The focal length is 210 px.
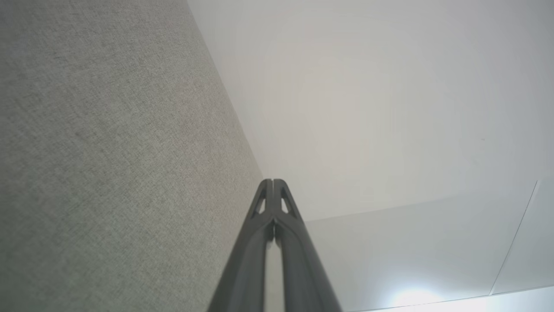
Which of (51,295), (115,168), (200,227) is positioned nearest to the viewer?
(51,295)

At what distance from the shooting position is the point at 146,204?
168mm

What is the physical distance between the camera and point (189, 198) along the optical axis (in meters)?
0.213

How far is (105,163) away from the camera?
0.146m

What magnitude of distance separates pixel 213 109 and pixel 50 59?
0.615ft

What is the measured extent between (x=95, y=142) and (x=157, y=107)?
0.236 feet

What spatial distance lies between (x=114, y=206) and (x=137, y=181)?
0.025m

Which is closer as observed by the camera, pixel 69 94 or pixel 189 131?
pixel 69 94

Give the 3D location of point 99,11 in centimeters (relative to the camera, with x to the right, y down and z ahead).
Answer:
(-14.6, -11.4, 16.7)

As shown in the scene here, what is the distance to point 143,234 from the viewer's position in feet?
0.526

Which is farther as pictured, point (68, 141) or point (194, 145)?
point (194, 145)

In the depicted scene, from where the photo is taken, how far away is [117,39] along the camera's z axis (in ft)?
0.581

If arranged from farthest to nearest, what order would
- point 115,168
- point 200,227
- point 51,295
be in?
point 200,227
point 115,168
point 51,295

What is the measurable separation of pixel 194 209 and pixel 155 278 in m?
0.068

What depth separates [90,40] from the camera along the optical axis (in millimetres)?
154

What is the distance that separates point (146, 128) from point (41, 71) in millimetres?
77

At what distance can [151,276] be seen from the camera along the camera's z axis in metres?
0.159

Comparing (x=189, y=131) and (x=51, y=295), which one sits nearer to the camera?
(x=51, y=295)

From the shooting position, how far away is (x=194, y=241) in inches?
8.13

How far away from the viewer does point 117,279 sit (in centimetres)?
13.6

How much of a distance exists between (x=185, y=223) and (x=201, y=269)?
0.049m

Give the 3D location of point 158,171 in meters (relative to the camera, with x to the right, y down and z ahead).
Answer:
(-0.104, 0.020, 0.186)

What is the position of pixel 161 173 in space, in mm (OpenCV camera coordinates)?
(-103, 22, 188)
